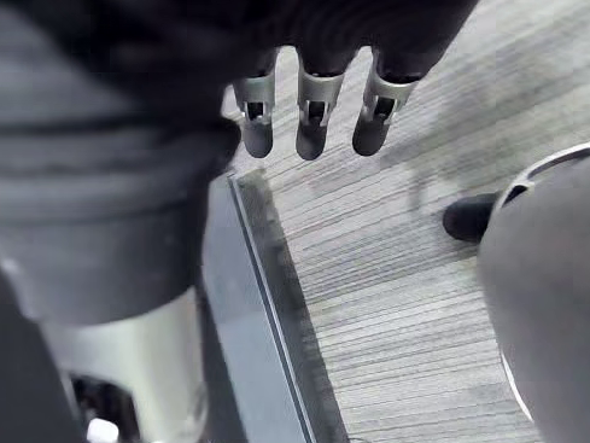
How much more distant than the spot at [104, 333] is the spot at [548, 83] (m)? Round it. Number only. 0.46
Depth to the spot at [249, 263], please. Report lengths in m. Round it. Number only. 0.57
For this photo, is the spot at [510, 124] or the spot at [269, 204] closer to the camera? spot at [510, 124]
